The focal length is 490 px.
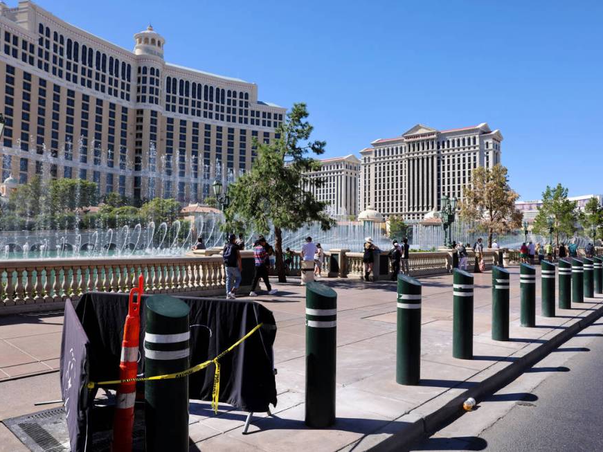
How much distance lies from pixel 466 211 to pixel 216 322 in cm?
4458

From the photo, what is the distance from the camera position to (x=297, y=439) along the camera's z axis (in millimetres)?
3862

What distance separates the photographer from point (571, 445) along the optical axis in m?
4.06

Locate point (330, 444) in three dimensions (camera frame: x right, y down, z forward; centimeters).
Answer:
(22, 168, 375)

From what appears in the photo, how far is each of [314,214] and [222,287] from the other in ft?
15.1

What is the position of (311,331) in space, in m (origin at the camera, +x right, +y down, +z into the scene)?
(0.09, 0.88, 4.09)

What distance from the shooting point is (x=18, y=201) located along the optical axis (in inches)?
2764

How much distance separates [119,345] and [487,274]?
23.5 metres

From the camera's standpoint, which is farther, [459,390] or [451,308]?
[451,308]

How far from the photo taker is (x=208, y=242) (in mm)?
42427

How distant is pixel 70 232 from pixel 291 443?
63979 mm

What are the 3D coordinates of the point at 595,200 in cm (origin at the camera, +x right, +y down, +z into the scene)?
(3648, -317, 5976)

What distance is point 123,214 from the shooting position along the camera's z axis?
246 feet

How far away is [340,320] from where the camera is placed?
9662 millimetres

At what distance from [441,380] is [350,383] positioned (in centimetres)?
106

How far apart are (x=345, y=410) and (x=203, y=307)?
1645 mm

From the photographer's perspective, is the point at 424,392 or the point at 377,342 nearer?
the point at 424,392

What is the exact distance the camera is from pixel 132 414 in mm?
3338

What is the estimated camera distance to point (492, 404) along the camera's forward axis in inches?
202

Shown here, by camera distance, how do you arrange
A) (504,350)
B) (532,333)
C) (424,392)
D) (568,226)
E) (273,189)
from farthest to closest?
(568,226) > (273,189) > (532,333) > (504,350) > (424,392)

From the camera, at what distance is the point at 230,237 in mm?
12421

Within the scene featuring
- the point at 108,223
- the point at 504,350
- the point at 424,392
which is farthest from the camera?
the point at 108,223

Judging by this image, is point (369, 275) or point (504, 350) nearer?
point (504, 350)
